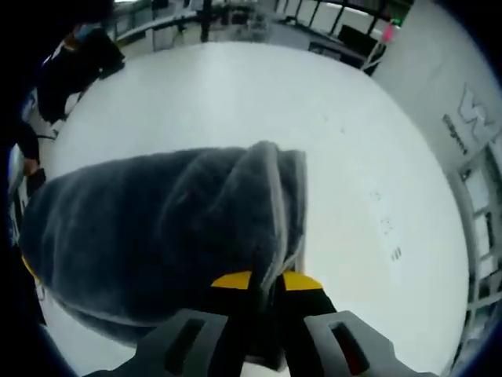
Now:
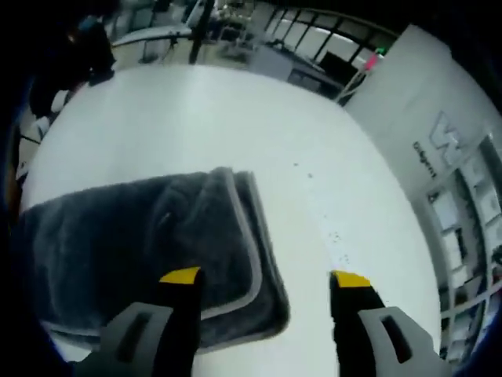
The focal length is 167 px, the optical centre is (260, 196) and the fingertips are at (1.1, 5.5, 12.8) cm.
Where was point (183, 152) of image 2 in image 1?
[204, 126]
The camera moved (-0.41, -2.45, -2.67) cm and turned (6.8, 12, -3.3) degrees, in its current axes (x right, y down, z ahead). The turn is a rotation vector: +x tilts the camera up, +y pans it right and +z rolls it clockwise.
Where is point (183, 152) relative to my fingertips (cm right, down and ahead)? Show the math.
Match in image 1: (204, 126)
Lens distortion: too large to triangulate
Depth ≈ 21.2 cm
Right of the camera ≈ -11.0 cm
Down from the camera ≈ -6.2 cm
From the fingertips = (right, down, depth) − fingertips = (-11.0, -6.2, 21.2) − (1.1, 5.5, 12.8) = (-12.1, -11.7, 8.4) cm
Between the fingers? no
